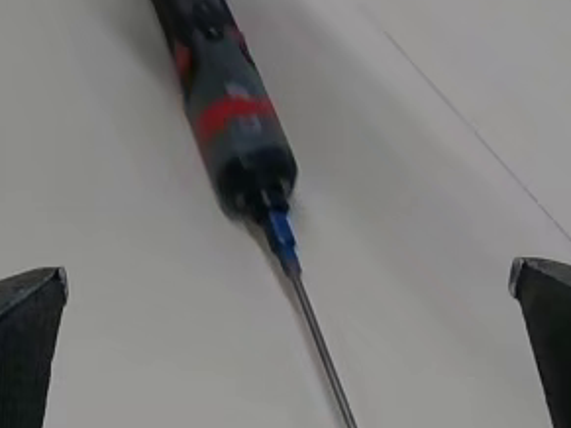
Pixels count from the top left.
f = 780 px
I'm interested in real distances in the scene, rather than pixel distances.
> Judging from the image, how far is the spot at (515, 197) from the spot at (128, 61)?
19.2 centimetres
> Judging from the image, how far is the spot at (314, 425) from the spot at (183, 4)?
19.1 centimetres
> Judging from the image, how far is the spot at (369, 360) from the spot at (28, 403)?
22.0 centimetres
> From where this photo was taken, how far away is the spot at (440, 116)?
39.5 centimetres
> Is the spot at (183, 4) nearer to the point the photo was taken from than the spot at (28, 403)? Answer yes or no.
No
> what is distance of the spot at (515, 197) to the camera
37.7 centimetres
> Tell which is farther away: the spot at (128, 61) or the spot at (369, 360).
The spot at (128, 61)
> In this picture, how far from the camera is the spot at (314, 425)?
26.9 centimetres
